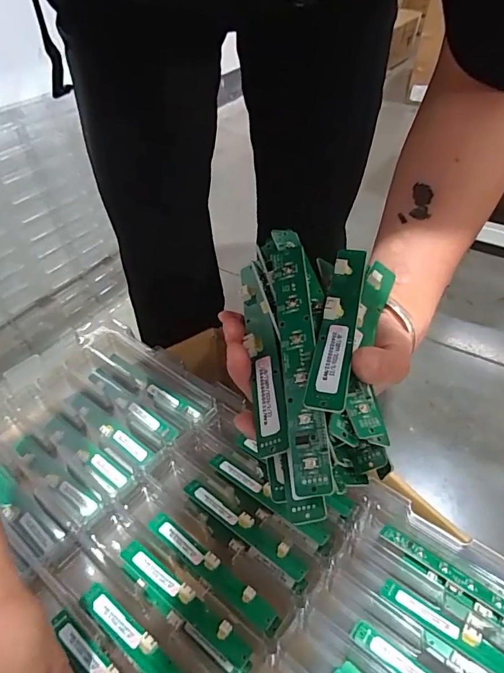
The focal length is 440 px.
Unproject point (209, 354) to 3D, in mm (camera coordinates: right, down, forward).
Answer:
(-62, 28, 646)

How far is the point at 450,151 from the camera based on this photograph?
0.298 meters

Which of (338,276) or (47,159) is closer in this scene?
(338,276)

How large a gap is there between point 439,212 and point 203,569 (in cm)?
33.7

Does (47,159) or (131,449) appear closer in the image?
(131,449)

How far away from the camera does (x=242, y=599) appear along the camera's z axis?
349 mm

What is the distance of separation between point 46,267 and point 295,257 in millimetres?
865

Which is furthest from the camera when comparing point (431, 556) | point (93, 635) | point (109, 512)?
point (109, 512)

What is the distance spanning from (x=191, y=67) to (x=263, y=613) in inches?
20.94

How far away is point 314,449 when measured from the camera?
8.20 inches

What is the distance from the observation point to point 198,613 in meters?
0.345

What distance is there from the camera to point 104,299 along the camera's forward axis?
43.61 inches

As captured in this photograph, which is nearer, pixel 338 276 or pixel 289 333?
pixel 289 333

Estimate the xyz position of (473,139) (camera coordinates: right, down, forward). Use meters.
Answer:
(0.145, -0.128, 0.292)

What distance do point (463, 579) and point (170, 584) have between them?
0.246m

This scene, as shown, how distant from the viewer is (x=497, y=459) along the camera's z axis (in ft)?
2.614

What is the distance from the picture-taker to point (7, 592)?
0.818 feet

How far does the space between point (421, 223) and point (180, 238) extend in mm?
327

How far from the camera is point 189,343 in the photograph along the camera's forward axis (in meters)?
0.620

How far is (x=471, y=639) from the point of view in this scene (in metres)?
0.318

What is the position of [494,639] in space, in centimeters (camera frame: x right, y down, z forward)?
(18.9, 23.6, 32.4)

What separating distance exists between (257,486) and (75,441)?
0.216m

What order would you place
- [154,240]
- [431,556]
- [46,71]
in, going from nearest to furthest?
[431,556] → [154,240] → [46,71]
